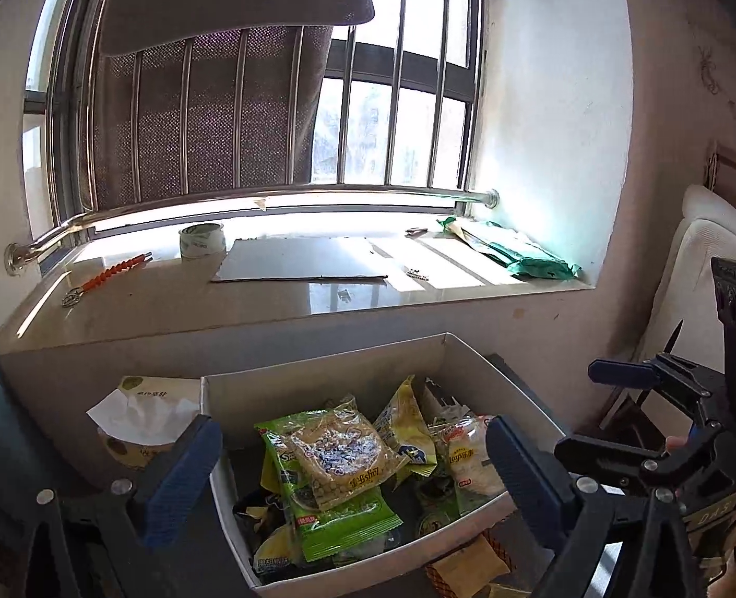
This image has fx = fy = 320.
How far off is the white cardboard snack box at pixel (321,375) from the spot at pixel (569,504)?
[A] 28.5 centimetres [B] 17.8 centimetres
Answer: A
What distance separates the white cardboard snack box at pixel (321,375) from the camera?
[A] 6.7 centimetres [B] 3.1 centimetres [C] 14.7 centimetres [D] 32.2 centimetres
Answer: D
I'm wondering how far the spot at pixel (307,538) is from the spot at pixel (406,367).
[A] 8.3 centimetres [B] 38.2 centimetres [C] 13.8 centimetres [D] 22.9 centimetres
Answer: D
